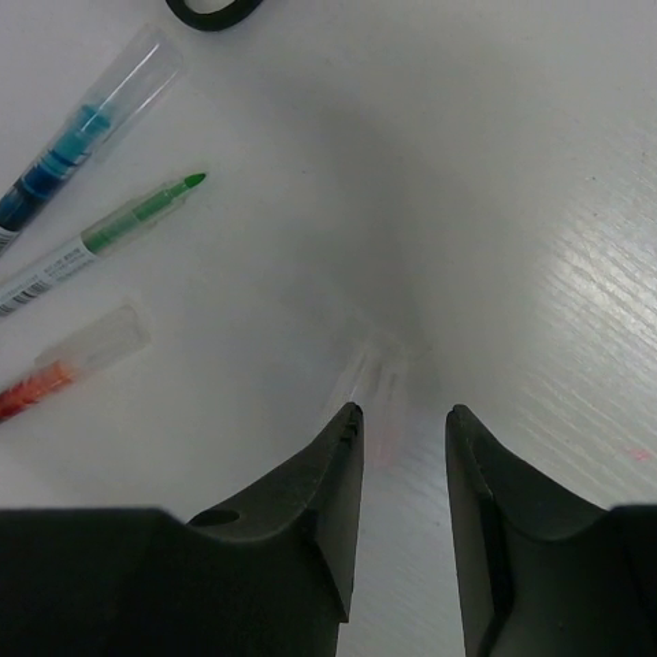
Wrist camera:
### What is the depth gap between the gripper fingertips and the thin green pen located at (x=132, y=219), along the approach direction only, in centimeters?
6.0 cm

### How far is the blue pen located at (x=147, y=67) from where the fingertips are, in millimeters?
129 mm

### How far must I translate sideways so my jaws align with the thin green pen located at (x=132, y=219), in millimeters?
left by 87 mm

